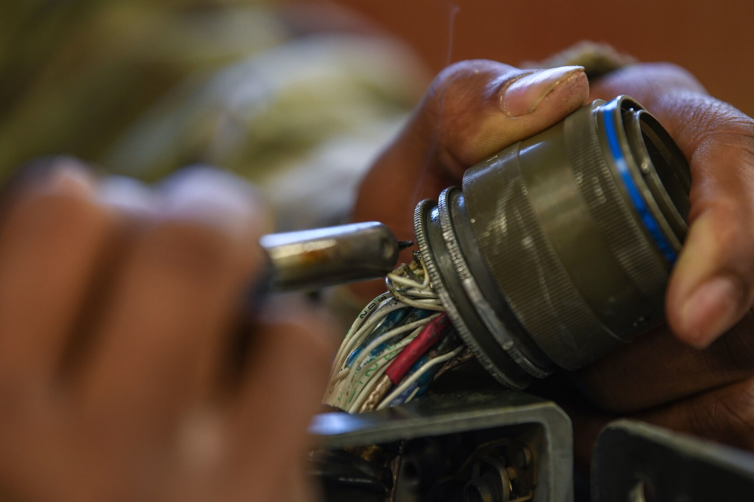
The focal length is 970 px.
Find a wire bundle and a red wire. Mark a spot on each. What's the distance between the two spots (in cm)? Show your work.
Wire bundle: at (393, 345), depth ≈ 21.3 cm
Red wire: at (417, 348), depth ≈ 21.1 cm
Offset in the image plane ≈ 0.5 cm
Depth offset = 21.3 - 21.1 = 0.2 cm
Straight-line distance = √(offset in the image plane² + depth offset²) = √(0.5² + 0.2²) = 0.5 cm
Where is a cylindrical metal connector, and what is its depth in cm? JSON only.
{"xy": [560, 242], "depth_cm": 19.3}
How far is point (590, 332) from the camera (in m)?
0.199
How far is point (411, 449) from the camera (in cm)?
21.0
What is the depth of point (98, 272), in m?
0.138
